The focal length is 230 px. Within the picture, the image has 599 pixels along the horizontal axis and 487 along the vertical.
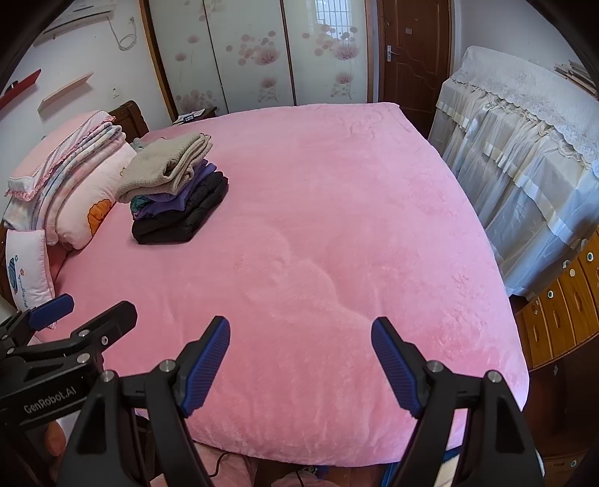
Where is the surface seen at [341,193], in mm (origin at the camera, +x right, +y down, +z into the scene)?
(123, -187, 646)

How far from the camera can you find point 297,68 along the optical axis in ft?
5.051

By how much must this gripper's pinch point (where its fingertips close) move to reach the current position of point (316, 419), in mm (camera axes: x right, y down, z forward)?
(27, 234, 184)

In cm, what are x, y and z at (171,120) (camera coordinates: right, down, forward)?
(-143.5, -152.6, 191.8)

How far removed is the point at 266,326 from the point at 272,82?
2161 mm

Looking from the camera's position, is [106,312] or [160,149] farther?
[160,149]

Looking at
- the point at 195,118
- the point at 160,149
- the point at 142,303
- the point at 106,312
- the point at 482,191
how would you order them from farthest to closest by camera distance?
the point at 195,118 > the point at 482,191 > the point at 160,149 > the point at 142,303 > the point at 106,312

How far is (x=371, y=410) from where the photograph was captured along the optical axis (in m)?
0.311

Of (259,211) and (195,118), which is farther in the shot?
(195,118)

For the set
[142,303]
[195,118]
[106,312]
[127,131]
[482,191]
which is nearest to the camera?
[106,312]

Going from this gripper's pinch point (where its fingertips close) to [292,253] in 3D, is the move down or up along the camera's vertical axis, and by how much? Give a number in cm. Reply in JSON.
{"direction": "up", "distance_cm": 4.7}

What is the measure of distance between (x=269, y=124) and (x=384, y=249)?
1009 millimetres

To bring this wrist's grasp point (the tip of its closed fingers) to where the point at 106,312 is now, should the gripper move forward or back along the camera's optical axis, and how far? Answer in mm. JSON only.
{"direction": "back", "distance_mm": 38}

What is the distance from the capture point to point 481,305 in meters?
0.384

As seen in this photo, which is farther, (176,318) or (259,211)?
(259,211)

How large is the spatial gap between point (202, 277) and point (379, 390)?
45.5 cm

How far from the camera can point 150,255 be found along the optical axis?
59.3 cm

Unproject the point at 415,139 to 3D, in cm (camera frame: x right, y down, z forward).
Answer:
(52.3, -53.2, 84.3)

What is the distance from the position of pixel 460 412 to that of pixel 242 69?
2.545 m

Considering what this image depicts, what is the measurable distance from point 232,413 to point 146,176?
0.588 metres

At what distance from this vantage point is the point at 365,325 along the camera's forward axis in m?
0.407

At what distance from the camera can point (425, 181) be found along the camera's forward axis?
25.36 inches

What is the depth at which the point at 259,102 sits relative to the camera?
6.065 feet

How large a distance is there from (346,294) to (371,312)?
64mm

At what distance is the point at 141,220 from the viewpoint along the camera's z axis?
582 mm

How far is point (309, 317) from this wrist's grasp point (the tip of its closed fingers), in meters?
0.311

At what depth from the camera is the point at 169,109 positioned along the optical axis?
1.817 metres
